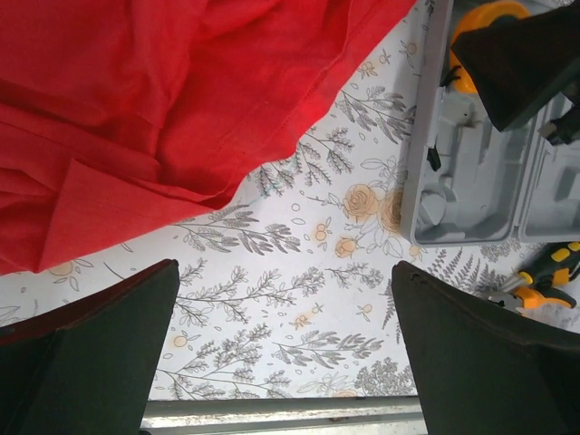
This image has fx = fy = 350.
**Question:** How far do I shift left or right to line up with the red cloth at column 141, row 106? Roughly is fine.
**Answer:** About 74 millimetres to the left, I think.

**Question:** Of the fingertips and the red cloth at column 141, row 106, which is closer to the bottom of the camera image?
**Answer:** The fingertips are closer to the bottom edge than the red cloth at column 141, row 106.

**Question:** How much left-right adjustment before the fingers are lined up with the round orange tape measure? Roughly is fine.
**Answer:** 129 millimetres to the right to line up with the round orange tape measure.

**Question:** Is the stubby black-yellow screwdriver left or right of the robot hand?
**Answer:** The answer is right.

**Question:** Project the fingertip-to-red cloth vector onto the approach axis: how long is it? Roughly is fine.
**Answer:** 81 millimetres from the fingertips.

